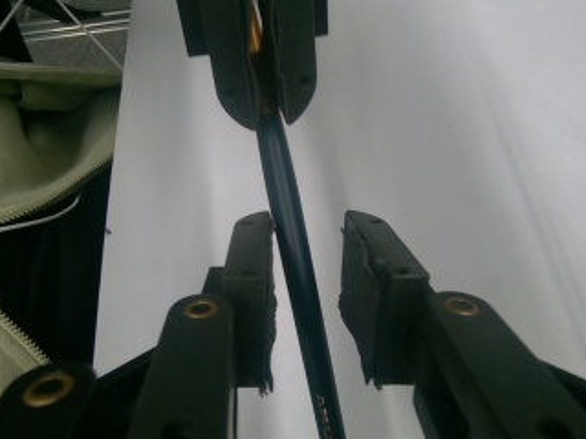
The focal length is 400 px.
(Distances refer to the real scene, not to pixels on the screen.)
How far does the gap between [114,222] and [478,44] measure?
0.702 feet

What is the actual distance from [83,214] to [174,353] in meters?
0.206

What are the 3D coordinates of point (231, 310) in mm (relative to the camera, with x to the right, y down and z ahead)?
(-11, 16, 68)

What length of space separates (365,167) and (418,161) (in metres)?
0.025

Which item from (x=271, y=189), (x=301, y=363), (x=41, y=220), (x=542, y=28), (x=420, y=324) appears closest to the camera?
(x=420, y=324)

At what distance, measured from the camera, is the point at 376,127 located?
203 mm

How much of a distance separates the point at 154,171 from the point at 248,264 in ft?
0.460

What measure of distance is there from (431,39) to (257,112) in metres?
0.171

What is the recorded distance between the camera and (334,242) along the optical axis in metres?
0.178

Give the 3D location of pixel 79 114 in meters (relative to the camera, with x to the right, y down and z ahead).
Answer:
(-0.170, -0.084, 0.309)

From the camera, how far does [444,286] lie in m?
0.169

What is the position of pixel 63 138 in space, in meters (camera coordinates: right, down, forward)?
(-0.175, -0.062, 0.294)

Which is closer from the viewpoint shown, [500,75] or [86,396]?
[86,396]

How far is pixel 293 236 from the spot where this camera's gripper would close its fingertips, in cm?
2.4

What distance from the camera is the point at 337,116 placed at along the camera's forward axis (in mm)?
206

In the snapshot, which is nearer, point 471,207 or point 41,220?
point 471,207

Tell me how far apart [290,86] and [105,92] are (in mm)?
274

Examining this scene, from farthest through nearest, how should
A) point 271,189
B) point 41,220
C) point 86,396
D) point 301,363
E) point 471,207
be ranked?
point 41,220 → point 471,207 → point 301,363 → point 271,189 → point 86,396

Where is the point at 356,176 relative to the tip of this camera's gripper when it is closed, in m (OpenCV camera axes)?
(0.026, -0.027, 0.079)

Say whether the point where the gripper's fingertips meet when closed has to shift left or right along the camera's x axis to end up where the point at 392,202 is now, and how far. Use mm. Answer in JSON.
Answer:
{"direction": "right", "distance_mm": 42}

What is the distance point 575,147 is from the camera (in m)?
0.193

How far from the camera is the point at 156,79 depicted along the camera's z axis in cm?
22.1

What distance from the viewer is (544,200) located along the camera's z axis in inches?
7.20

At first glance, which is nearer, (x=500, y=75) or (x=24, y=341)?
(x=24, y=341)

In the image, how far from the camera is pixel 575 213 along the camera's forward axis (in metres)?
0.180

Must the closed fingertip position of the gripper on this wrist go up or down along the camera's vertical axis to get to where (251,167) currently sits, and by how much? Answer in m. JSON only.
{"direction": "up", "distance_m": 0.032}

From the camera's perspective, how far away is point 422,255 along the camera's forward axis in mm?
175
